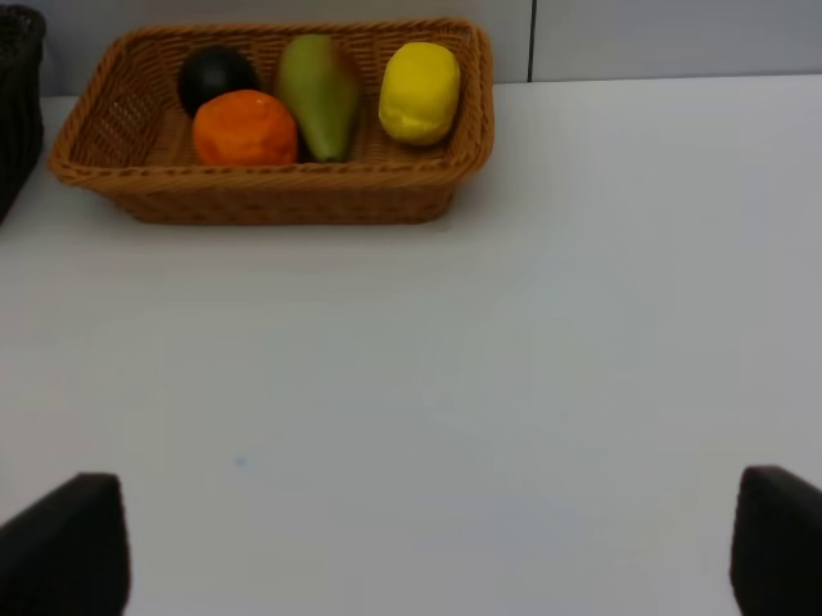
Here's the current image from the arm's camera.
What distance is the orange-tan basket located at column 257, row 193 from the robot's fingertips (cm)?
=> 42.0
